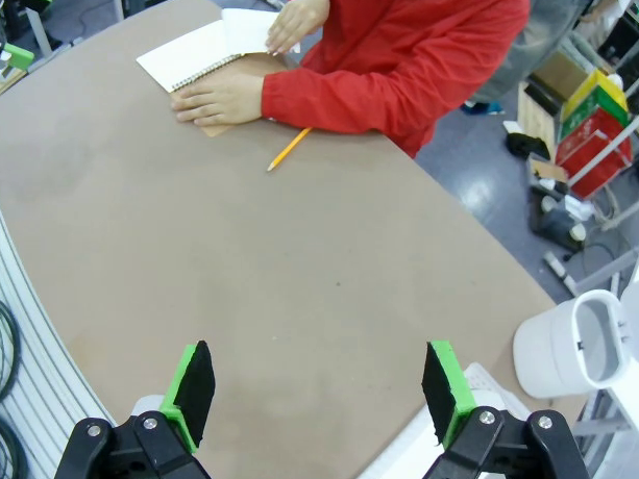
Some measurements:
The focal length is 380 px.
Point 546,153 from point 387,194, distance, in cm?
192.9 cm
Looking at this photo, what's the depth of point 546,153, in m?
1.964 m
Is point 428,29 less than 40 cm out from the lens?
No
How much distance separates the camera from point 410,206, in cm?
57.9 cm
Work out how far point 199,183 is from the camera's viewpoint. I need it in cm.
53.7 cm
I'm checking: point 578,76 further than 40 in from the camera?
Yes
